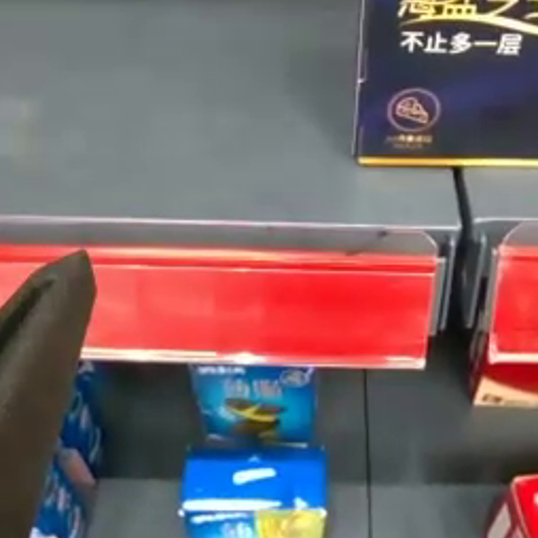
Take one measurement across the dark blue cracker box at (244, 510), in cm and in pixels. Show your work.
Physical size ≈ 9.9 cm
Edges: (181, 510), (325, 510)
Apparent size = 325 - 181 = 144 px
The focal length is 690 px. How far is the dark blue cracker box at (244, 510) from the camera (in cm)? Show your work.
Distance = focal length × physical size / apparent size = 690 × 9.9 / 144 = 47.4 cm
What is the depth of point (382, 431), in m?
0.659
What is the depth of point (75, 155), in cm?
25.3
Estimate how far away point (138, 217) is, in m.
0.232
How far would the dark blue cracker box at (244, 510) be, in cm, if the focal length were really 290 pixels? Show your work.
Distance = focal length × physical size / apparent size = 290 × 9.9 / 144 = 19.9 cm
